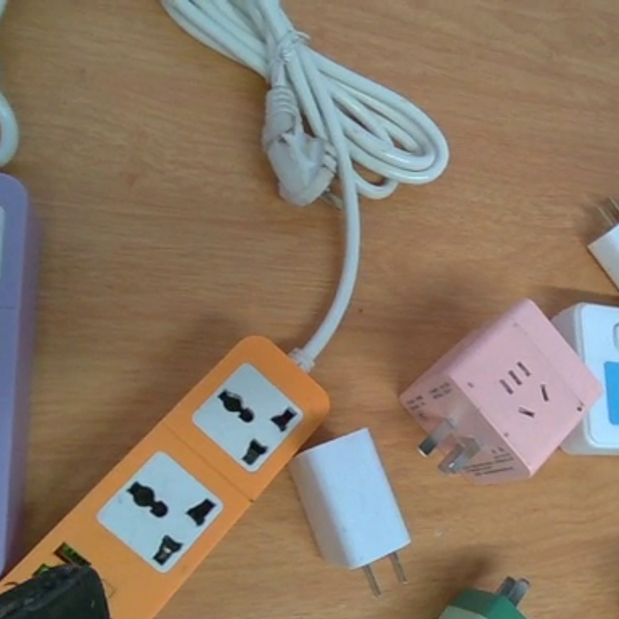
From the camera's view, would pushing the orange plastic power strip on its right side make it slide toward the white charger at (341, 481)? no
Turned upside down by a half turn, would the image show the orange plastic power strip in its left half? no
